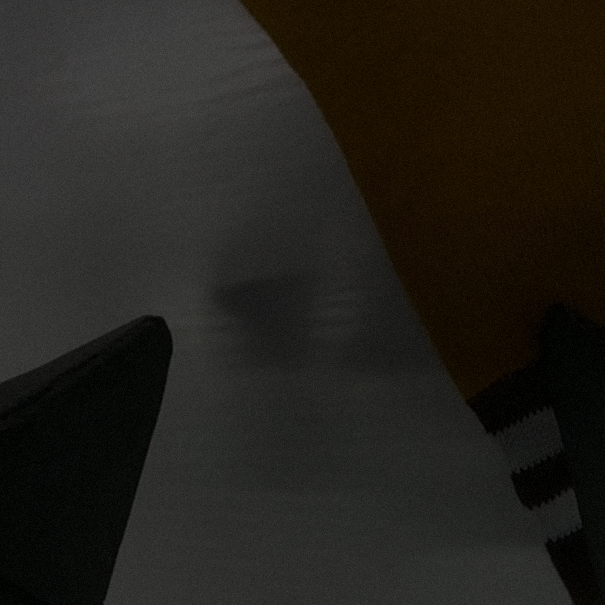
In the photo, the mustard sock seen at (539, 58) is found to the right of the gripper.
